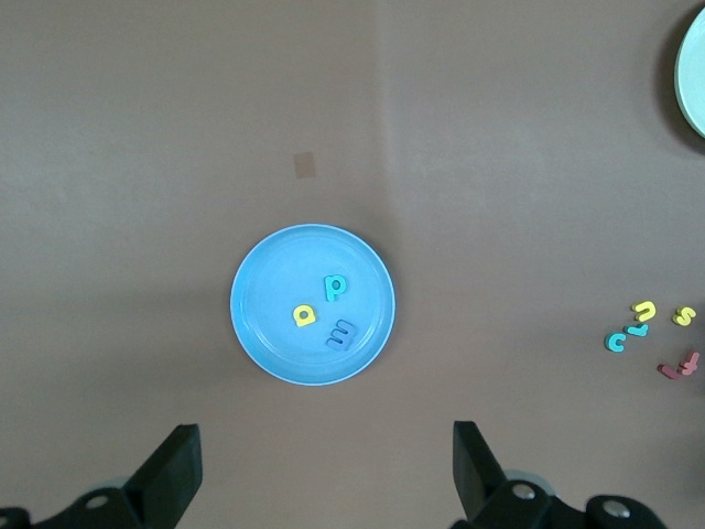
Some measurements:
Question: how wide would u say the blue plate @ <312, 298> is
Tell me briefly.
Answer: The blue plate @ <312, 298>: about 198 mm.

